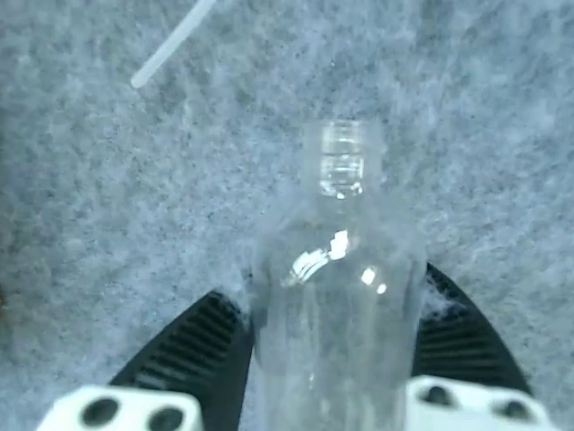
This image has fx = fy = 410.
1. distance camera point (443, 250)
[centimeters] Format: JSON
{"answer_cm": 12.0}
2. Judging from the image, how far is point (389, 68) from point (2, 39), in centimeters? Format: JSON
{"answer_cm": 10.2}
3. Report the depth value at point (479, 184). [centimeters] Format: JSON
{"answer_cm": 11.2}
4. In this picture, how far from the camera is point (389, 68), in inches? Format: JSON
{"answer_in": 4.1}
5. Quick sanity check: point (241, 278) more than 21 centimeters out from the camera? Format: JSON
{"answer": false}
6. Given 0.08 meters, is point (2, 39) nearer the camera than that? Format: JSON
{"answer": false}
